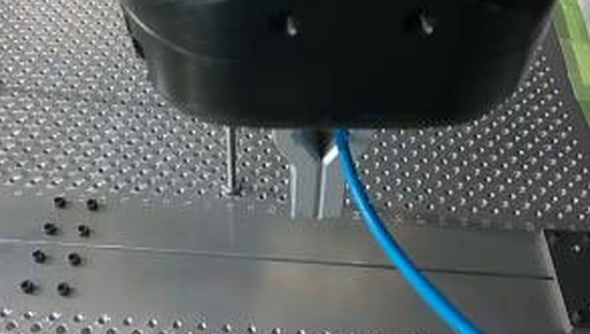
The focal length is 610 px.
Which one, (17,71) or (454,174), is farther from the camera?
(17,71)

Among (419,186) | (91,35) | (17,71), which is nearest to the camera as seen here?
(419,186)

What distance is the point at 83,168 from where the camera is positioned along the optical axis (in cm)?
59.6

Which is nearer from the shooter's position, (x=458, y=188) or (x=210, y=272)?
(x=210, y=272)

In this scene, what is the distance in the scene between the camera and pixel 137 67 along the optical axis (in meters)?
0.705

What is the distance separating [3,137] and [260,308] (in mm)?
327

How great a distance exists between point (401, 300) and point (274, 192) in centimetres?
15.8

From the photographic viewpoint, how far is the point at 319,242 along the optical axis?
554 millimetres

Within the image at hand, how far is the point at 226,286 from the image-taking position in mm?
517

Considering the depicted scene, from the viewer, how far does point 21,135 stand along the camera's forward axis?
2.034 feet

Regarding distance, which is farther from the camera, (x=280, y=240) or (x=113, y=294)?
(x=280, y=240)

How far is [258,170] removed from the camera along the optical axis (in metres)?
0.608

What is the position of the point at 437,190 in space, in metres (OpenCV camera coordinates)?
(0.139, 0.023, 0.604)

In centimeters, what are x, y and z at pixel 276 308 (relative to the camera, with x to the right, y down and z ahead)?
(-1.5, 11.7, 50.6)

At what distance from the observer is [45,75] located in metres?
0.685

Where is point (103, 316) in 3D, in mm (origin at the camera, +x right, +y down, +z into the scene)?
(-155, 122, 491)

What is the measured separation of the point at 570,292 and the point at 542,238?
5.8 centimetres

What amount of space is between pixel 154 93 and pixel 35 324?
28.9 cm

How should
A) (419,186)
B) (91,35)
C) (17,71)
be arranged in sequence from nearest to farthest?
(419,186) < (17,71) < (91,35)

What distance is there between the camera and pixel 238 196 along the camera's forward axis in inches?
23.02

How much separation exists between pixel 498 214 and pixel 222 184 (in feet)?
0.865

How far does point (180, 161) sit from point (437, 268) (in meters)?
0.266

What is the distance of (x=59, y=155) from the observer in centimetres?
60.5
